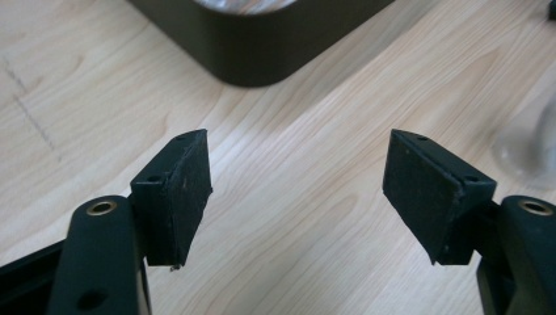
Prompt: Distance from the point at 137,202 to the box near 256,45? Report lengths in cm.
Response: Best guess: 13.7 cm.

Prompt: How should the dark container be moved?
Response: Grip it firmly by its side wall and keep it level so that anything inside doesn't spill.

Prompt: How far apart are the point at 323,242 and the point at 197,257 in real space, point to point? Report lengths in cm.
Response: 7.2 cm

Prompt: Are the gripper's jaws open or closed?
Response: The gripper's jaws are open, with nothing held between them.

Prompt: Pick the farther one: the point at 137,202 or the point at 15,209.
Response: Farther: the point at 15,209

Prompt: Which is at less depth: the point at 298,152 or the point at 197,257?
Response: It's the point at 197,257.

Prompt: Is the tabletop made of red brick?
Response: No, the tabletop has a pale wood-grain look.

